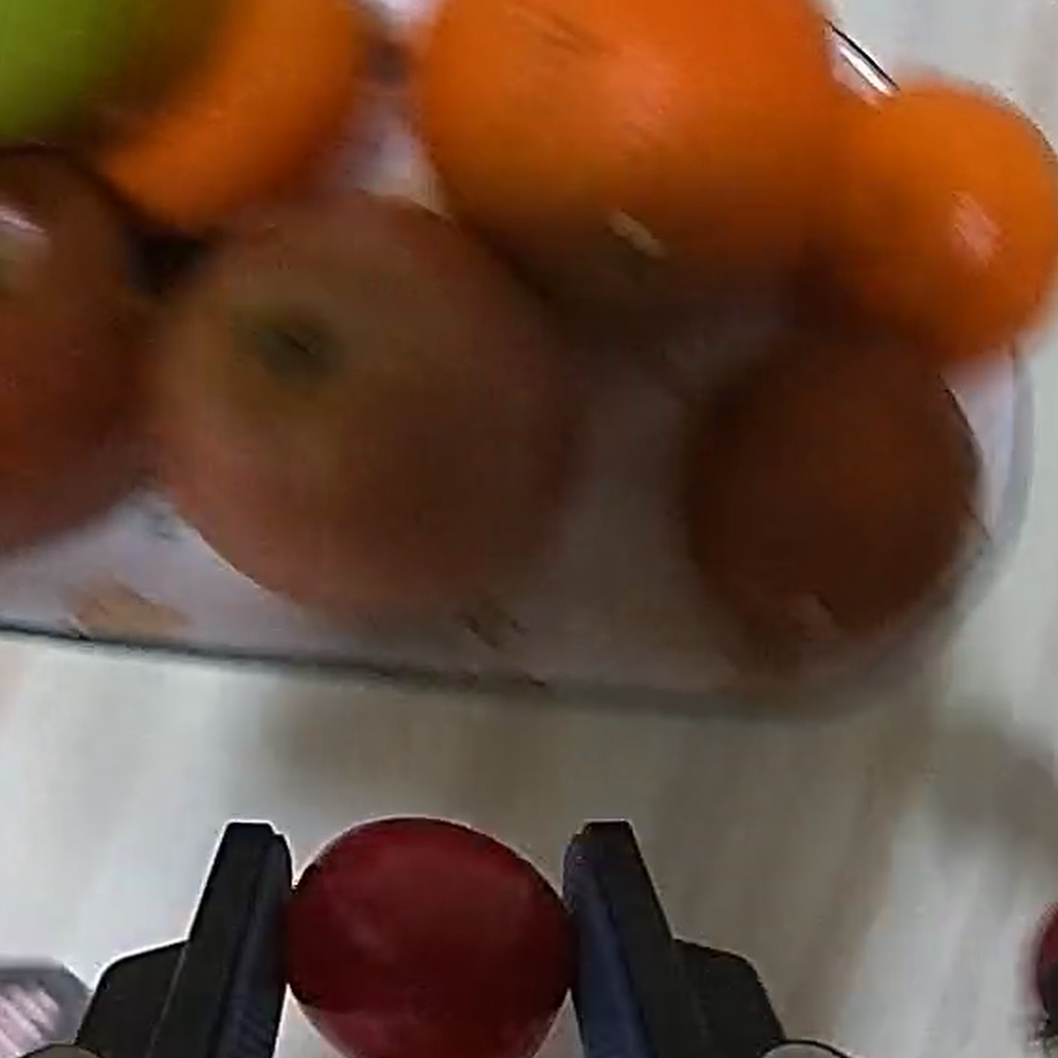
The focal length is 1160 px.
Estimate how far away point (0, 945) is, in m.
0.186
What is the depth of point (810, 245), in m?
0.188
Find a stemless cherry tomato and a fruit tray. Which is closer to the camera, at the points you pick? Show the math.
Stemless cherry tomato: at (426, 944), depth ≈ 11.0 cm
Fruit tray: at (614, 622), depth ≈ 20.4 cm
Compare the depths: 11.0 < 20.4
Answer: stemless cherry tomato
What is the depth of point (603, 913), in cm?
11.0
